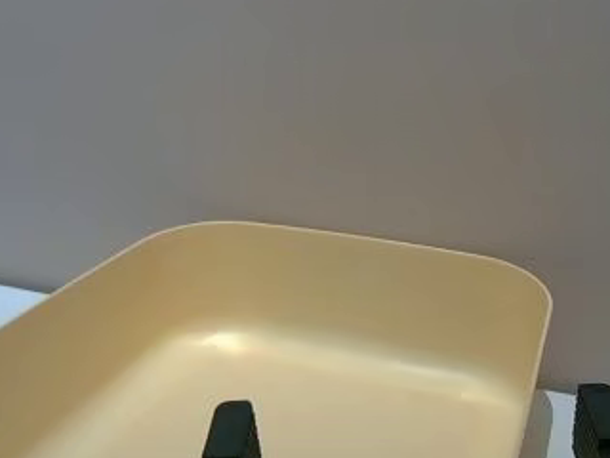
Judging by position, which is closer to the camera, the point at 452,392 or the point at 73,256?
the point at 452,392

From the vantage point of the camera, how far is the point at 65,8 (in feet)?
1.60

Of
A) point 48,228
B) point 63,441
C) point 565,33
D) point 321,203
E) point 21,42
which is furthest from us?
point 48,228

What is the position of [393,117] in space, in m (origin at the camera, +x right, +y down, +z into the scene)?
(0.051, -0.064, 0.428)

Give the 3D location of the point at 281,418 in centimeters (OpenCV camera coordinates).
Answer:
(-1.3, 10.9, 43.1)

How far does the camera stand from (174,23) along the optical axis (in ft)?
1.51

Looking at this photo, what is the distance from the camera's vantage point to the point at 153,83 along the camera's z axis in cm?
48.3

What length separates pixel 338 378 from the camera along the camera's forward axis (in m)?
0.46

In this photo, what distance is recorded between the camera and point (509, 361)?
1.389 feet

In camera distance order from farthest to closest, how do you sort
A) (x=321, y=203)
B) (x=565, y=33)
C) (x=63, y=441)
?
(x=321, y=203), (x=63, y=441), (x=565, y=33)

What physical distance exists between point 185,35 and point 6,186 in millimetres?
193

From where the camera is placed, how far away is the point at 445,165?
42.6 centimetres

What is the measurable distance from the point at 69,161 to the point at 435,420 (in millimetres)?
301

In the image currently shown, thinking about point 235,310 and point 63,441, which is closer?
point 63,441

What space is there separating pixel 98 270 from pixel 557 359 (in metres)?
0.27

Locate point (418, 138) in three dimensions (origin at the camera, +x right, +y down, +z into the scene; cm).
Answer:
(6.6, -5.2, 42.7)

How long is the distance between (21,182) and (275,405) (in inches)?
9.94

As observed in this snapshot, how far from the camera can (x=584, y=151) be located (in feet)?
1.28

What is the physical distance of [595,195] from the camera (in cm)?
39.7

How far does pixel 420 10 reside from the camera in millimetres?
400

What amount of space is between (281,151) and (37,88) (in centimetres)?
17.5

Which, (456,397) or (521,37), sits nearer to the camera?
(521,37)

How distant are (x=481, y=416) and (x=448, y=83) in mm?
191
